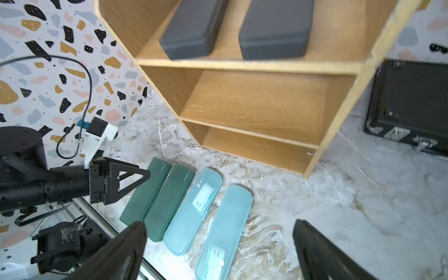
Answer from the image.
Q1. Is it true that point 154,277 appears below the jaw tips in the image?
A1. Yes.

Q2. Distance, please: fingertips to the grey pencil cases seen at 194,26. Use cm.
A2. 21.2 cm.

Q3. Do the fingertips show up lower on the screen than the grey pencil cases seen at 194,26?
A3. Yes.

